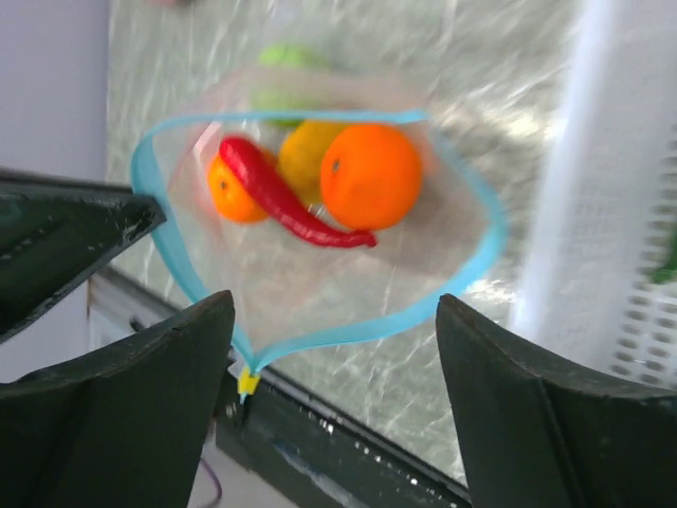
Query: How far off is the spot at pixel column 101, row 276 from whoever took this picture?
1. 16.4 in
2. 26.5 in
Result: 2
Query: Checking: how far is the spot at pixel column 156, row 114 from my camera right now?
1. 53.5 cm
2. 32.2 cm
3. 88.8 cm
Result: 1
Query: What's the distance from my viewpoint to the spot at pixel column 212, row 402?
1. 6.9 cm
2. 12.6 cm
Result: 2
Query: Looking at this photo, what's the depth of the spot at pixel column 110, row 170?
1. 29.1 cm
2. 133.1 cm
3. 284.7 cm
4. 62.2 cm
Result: 4
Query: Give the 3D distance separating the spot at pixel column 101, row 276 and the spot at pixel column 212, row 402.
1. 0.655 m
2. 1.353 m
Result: 1
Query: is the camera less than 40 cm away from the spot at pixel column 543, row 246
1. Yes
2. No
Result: 1
